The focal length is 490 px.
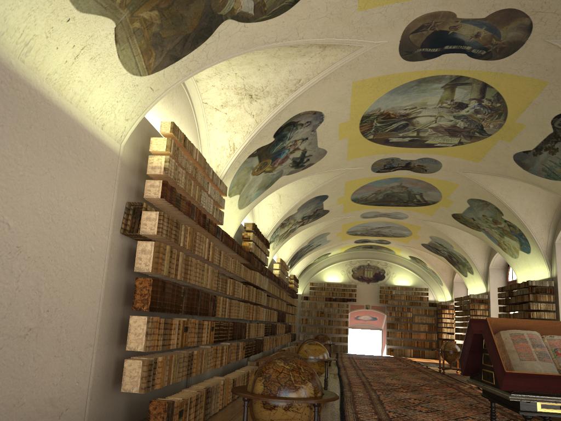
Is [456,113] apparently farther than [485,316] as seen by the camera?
No

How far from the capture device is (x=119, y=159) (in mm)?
7045

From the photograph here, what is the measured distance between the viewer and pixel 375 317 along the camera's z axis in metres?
36.4

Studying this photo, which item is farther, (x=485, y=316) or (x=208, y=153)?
(x=485, y=316)

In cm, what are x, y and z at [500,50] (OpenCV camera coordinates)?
(448, -345, 990)

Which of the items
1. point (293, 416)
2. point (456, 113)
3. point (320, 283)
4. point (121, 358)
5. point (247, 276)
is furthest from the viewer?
point (320, 283)

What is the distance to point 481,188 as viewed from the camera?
17.6 metres

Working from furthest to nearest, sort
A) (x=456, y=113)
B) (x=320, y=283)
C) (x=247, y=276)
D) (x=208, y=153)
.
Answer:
(x=320, y=283) > (x=247, y=276) > (x=456, y=113) > (x=208, y=153)

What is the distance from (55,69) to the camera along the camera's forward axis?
5344 mm

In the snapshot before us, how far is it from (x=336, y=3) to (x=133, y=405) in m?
7.52

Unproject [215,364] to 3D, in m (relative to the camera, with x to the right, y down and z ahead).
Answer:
(-1.47, 3.23, 10.88)

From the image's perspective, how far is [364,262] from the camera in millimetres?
36138

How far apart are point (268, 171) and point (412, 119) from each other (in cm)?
426

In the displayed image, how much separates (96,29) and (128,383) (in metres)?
4.67

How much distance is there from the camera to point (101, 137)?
256 inches

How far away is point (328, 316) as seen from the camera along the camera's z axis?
34.8m

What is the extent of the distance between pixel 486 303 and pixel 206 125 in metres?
20.2

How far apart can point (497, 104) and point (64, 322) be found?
10.9 m

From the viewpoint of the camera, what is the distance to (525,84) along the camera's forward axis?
10.9 metres

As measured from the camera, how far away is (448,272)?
33143 mm

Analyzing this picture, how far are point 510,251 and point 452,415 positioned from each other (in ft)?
39.6

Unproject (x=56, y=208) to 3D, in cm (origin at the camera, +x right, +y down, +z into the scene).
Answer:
(-255, -13, 554)

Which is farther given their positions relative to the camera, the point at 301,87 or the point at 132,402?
the point at 301,87
